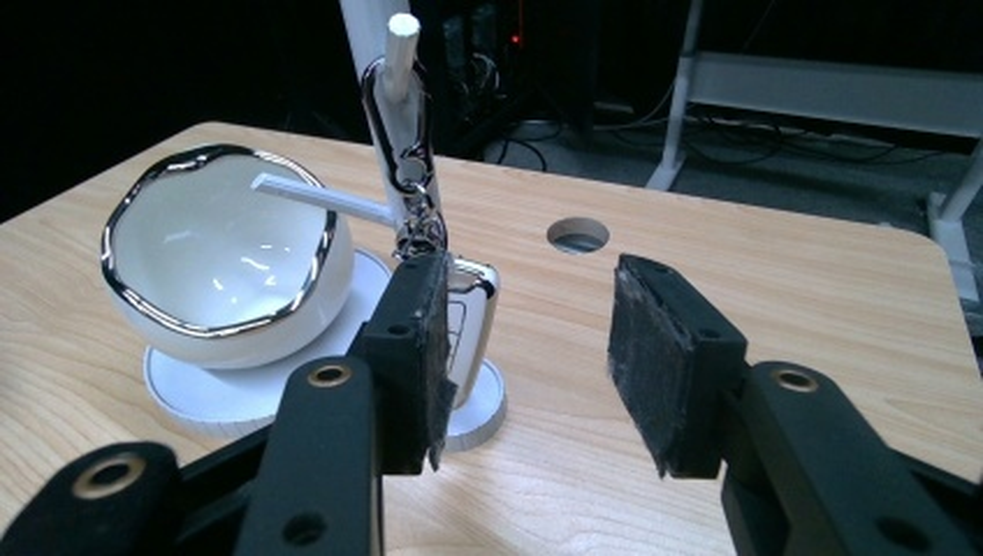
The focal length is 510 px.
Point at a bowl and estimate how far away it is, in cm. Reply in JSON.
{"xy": [230, 258], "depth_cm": 33.4}
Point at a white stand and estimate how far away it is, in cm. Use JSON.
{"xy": [889, 98], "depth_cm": 129.3}
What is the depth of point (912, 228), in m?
1.38
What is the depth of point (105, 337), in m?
0.36
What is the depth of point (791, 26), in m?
1.43
